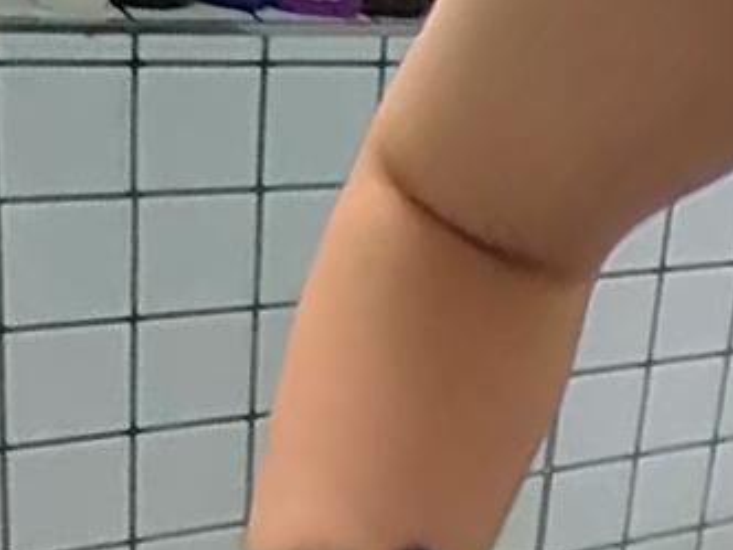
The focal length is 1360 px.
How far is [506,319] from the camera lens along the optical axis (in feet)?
1.16

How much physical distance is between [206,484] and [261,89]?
33.0cm

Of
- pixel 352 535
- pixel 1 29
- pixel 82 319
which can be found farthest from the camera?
pixel 82 319

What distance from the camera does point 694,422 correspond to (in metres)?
1.33

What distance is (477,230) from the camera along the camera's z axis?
343 millimetres

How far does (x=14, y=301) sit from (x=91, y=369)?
8.5 cm

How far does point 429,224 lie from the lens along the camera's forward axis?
1.150 ft

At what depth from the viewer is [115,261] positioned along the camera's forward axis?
105.2 centimetres

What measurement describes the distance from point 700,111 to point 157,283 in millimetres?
831

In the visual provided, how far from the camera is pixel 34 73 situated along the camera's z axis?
3.145ft

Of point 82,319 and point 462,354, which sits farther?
point 82,319

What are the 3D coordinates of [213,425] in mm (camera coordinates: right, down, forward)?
(-123, 122, 1128)

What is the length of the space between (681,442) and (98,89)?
2.199 ft

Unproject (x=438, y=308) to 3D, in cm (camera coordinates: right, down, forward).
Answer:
(1.9, 0.9, 35.1)

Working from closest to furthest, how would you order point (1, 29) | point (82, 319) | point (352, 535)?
1. point (352, 535)
2. point (1, 29)
3. point (82, 319)

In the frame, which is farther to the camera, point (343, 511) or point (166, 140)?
point (166, 140)

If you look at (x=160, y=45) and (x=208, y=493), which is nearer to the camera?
(x=160, y=45)

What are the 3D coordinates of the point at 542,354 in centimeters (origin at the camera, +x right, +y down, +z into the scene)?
(4.8, 2.2, 36.9)

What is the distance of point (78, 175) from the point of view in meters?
1.01

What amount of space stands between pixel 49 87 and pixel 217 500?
1.241 ft

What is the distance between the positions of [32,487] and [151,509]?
100 millimetres

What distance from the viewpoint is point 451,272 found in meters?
0.35

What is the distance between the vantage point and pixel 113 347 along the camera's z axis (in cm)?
107.3
